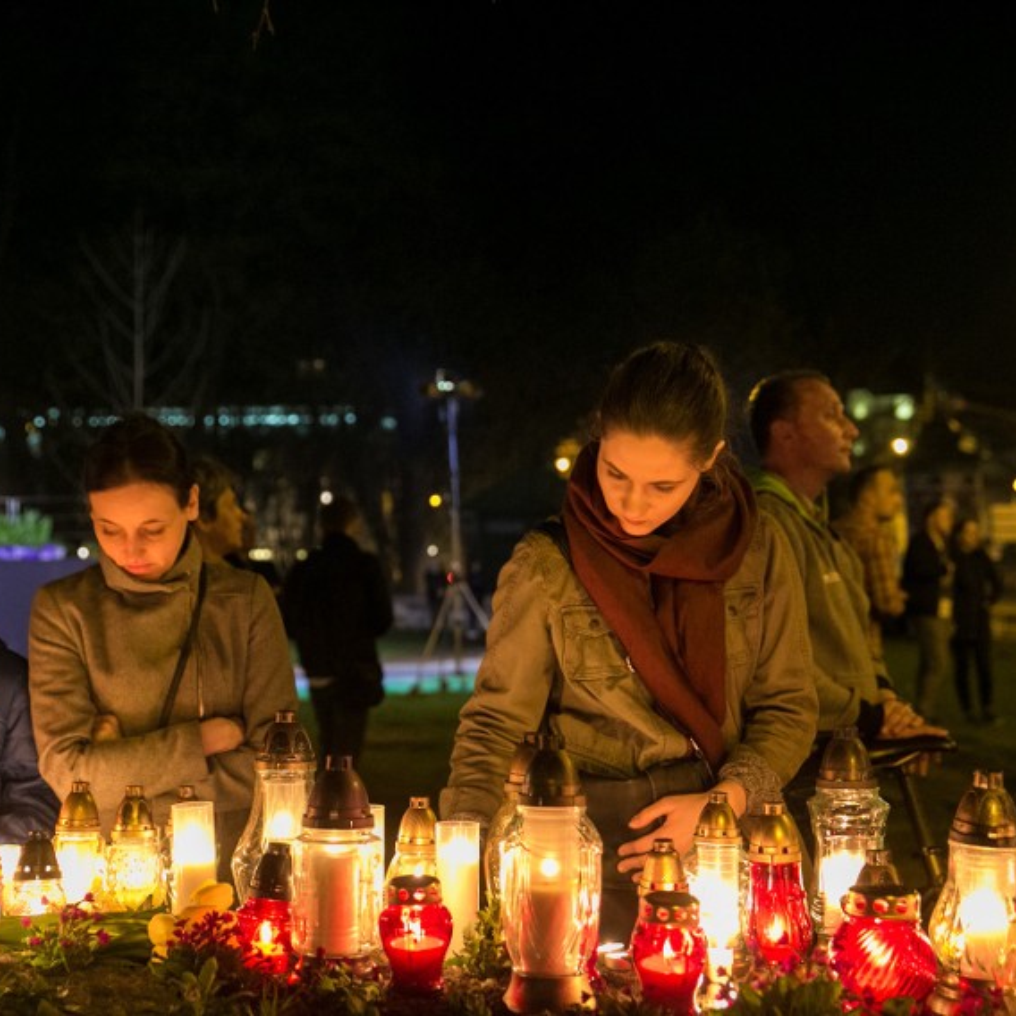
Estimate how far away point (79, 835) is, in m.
2.611
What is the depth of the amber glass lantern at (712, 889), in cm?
223.2
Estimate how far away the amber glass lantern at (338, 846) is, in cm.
223.6
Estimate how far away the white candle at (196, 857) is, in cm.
260.2
